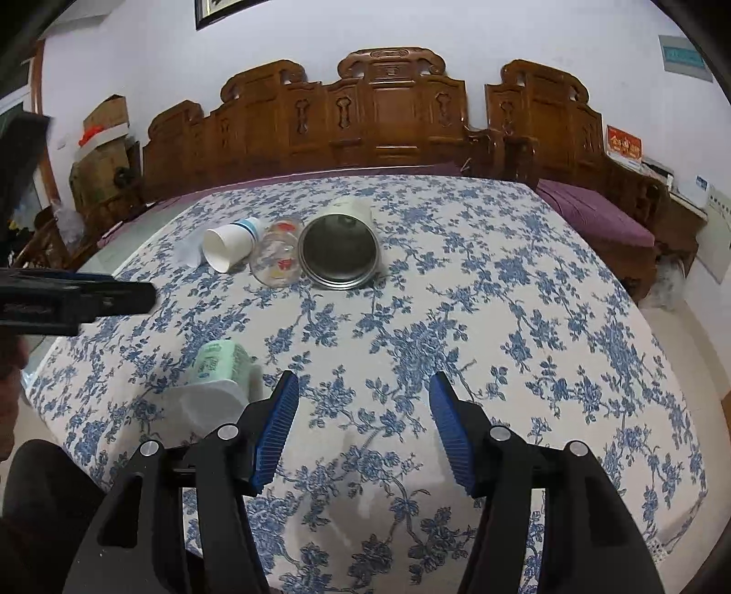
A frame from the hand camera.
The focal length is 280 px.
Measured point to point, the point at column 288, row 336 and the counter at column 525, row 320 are 24.8 centimeters apart.
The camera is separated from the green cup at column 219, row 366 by 18.9 centimeters.
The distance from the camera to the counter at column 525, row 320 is 26.3 centimeters.
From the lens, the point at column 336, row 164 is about 127.8 centimeters away.
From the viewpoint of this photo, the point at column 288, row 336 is 27.5 centimeters away.
